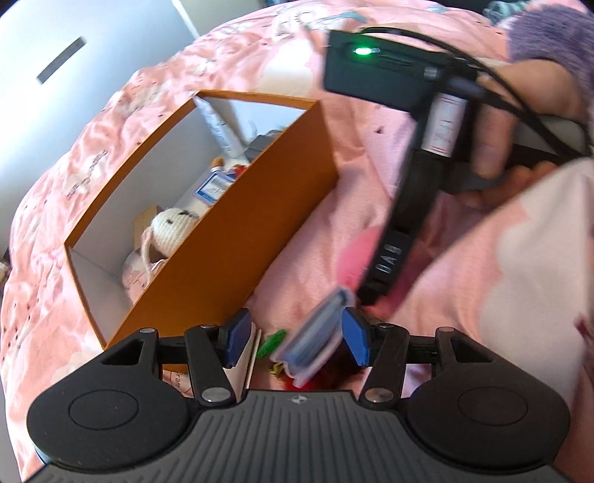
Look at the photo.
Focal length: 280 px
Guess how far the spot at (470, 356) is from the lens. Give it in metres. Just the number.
0.075
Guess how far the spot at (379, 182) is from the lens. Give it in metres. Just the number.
0.295
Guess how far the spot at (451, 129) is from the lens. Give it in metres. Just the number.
0.106
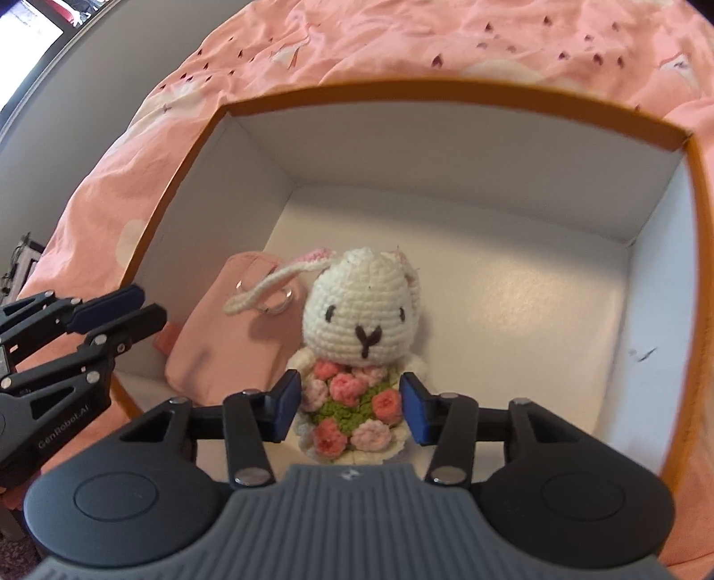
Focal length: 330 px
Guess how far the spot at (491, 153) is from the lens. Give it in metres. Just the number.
0.167
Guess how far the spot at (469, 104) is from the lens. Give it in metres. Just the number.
0.138
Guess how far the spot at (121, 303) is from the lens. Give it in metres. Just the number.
0.176
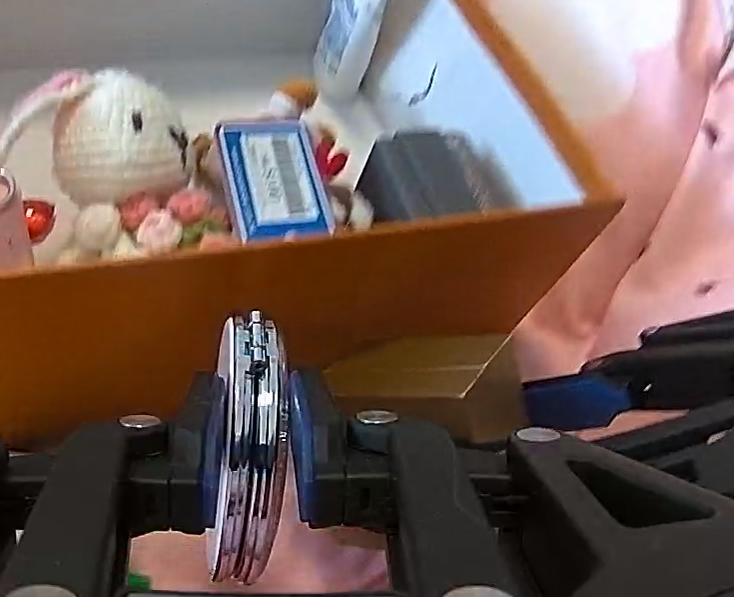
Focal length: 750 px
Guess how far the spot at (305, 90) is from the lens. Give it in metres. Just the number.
0.338
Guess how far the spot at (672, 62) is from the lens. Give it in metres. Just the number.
0.374
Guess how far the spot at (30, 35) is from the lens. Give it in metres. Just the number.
0.343
